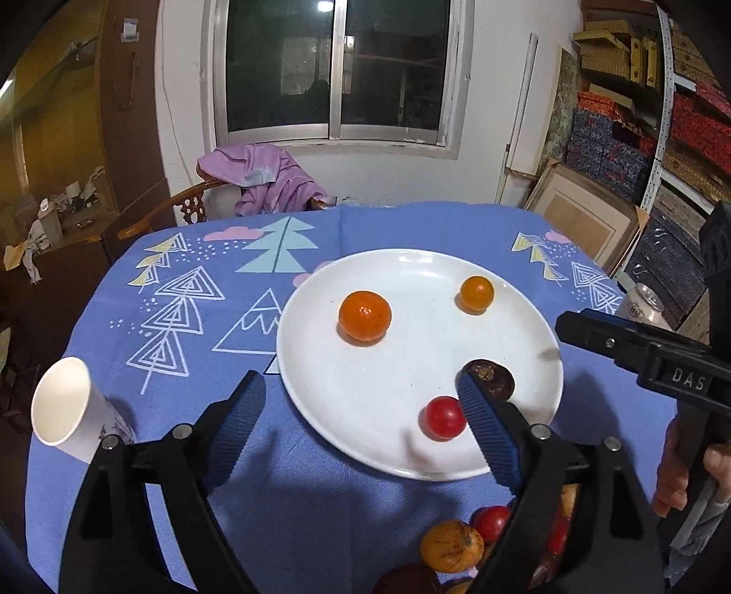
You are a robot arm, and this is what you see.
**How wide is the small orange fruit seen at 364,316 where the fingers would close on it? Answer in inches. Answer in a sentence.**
The small orange fruit seen at 364,316 has a width of 1.7 in.

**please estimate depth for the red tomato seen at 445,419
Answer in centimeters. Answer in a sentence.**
In this image, the depth of the red tomato seen at 445,419 is roughly 17.0 cm.

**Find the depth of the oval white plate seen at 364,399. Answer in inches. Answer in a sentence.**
The oval white plate seen at 364,399 is at a depth of 8.3 in.

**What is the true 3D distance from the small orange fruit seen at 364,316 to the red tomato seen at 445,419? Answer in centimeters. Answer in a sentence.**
The actual distance between the small orange fruit seen at 364,316 and the red tomato seen at 445,419 is close to 10.6 cm.

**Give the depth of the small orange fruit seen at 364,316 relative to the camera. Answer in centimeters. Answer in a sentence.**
In this image, the depth of the small orange fruit seen at 364,316 is roughly 23.2 cm.

